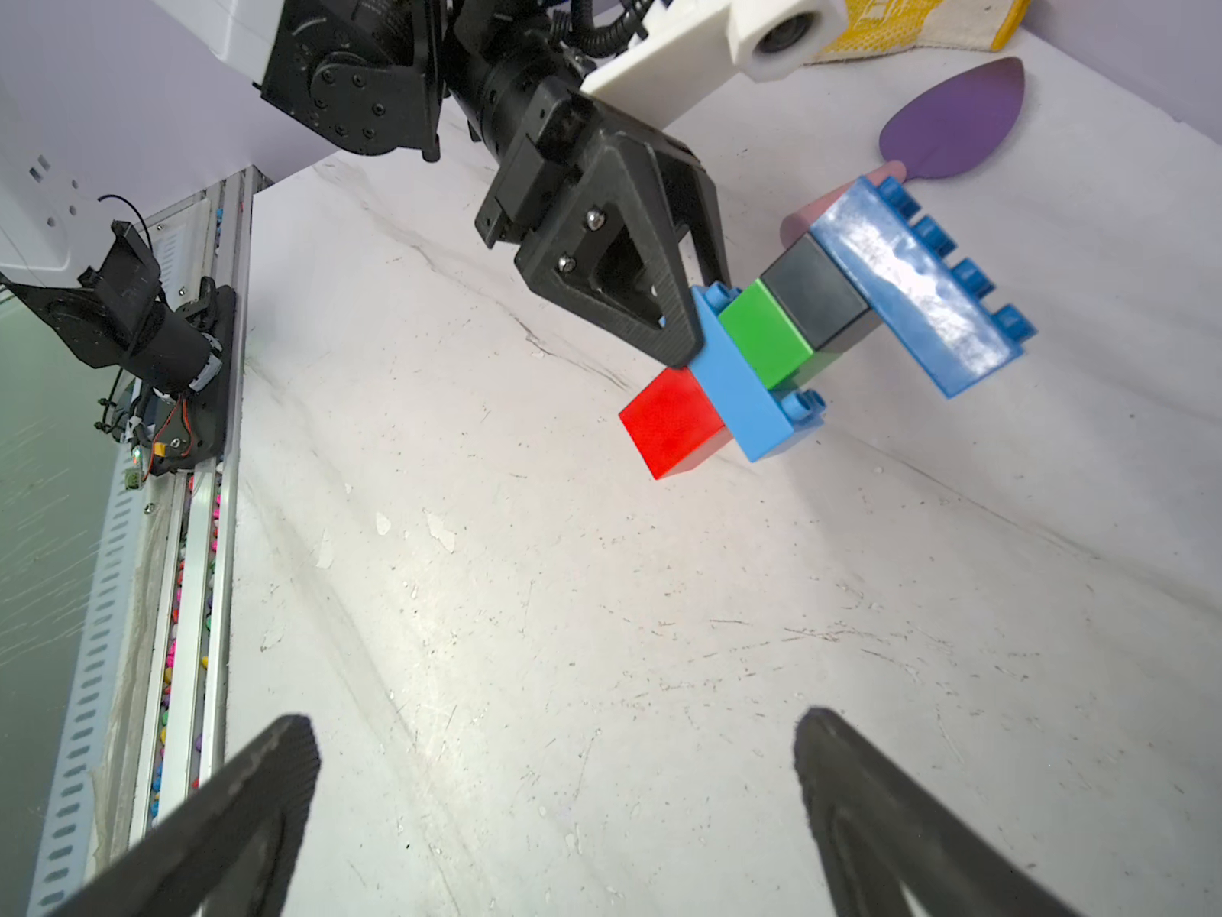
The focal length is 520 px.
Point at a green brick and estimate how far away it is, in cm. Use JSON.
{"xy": [757, 322], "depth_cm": 18.3}
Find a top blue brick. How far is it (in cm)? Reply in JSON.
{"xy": [925, 297], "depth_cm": 14.9}
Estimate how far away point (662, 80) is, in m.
0.204
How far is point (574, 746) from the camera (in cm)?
27.6
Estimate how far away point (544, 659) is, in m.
0.299
